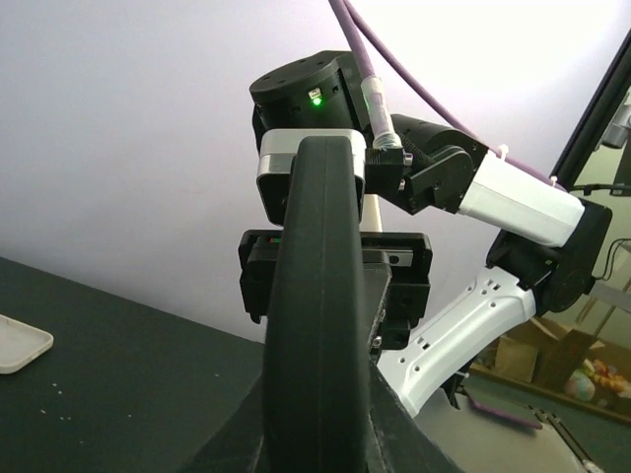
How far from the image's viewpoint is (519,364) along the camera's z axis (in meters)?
2.77

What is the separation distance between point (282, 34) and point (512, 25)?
354 mm

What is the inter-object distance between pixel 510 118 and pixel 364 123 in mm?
504

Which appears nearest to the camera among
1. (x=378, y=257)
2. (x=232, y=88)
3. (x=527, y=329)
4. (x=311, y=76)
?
(x=378, y=257)

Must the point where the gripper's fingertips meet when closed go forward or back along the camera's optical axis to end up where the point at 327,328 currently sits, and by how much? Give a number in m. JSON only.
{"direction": "back", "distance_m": 0.035}

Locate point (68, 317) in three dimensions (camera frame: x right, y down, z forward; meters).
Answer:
(-0.362, 0.115, 0.560)

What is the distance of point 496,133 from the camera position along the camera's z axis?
63.8 cm

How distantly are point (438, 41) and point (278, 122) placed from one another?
19.14 inches

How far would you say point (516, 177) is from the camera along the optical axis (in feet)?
1.09

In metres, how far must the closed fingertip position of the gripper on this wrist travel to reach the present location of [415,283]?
0.12

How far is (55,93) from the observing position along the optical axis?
2.045 feet

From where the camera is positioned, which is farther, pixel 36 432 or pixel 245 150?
pixel 245 150

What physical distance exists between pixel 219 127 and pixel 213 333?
1.135 feet

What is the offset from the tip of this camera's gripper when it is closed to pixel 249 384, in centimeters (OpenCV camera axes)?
(-10.0, 18.3, 47.9)

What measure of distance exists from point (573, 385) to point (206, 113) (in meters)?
3.27

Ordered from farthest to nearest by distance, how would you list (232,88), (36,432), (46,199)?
(46,199), (232,88), (36,432)

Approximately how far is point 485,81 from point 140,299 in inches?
28.09

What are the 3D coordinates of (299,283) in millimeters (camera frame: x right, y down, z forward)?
(-3, 7, 66)

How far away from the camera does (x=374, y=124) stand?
0.17 metres

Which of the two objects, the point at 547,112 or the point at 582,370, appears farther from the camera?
the point at 582,370

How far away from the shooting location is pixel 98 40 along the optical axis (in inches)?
23.67

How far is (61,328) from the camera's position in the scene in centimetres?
53.4

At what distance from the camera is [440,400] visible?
28.47 inches

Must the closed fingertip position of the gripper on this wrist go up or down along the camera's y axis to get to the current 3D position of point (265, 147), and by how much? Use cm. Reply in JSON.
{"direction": "up", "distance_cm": 6.9}

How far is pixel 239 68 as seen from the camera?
24.17 inches

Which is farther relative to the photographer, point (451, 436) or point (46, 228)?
point (46, 228)

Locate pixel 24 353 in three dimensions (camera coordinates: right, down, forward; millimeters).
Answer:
(-358, 140, 470)
